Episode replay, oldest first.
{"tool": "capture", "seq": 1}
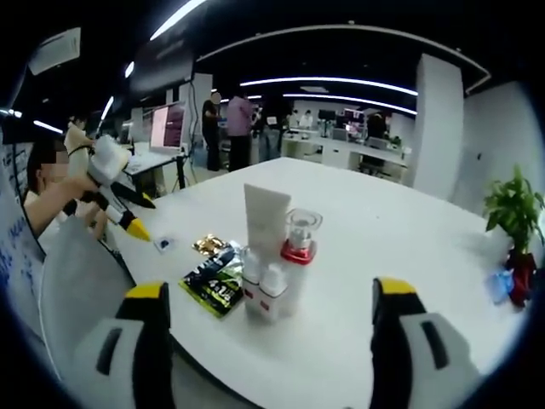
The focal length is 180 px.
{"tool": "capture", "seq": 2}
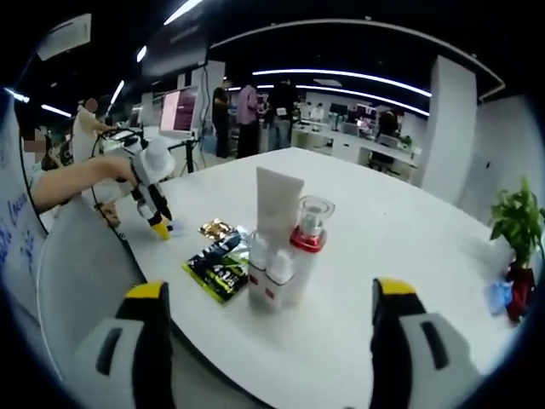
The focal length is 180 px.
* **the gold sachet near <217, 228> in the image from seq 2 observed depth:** 15.4 inches
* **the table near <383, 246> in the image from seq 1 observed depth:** 15.1 inches
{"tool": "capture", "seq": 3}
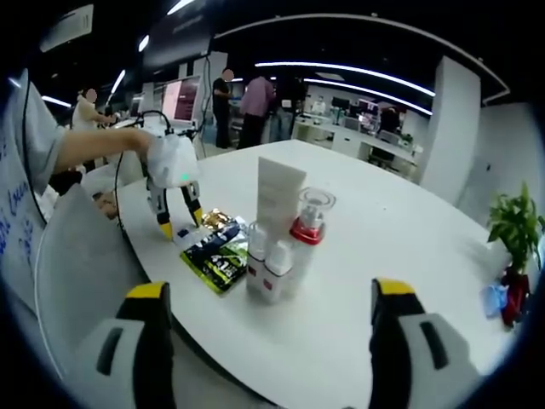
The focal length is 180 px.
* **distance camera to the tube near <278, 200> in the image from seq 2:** 7.8 inches
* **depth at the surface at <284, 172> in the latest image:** 7.4 inches
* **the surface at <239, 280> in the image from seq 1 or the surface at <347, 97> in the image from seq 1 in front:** the surface at <239, 280> in the image from seq 1
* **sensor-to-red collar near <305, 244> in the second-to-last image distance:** 7.3 inches
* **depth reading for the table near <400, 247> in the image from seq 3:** 14.0 inches
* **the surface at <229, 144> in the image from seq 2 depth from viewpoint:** 127.8 inches
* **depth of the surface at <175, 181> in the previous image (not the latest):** 23.3 inches
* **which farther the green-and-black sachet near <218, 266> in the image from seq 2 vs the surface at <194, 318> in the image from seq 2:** the green-and-black sachet near <218, 266> in the image from seq 2
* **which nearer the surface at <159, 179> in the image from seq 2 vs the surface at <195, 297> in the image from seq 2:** the surface at <195, 297> in the image from seq 2
